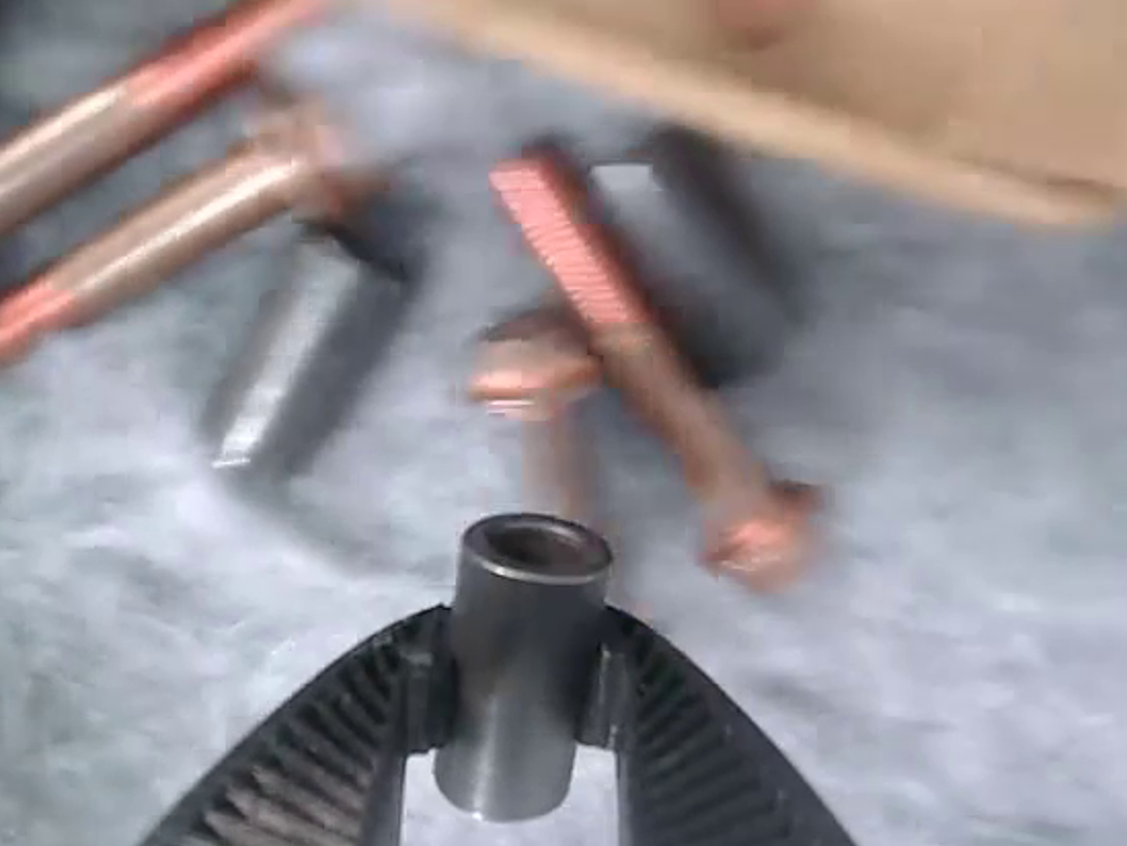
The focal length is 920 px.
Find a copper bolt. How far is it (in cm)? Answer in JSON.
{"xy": [756, 518], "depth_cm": 13.7}
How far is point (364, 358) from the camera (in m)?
0.140
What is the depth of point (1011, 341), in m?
0.139
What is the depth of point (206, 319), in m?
0.142
